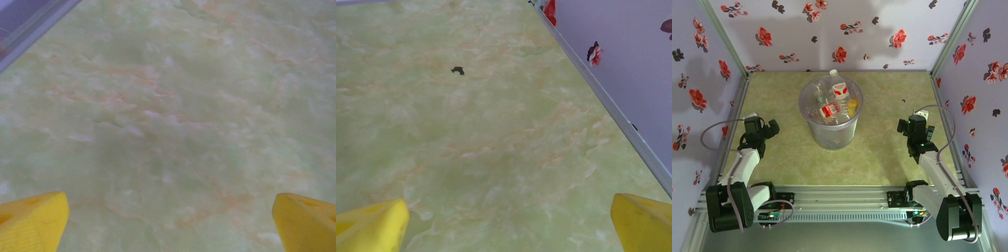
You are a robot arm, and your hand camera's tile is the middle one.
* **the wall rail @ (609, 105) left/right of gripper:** Right.
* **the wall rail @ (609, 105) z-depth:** 32.4 centimetres.
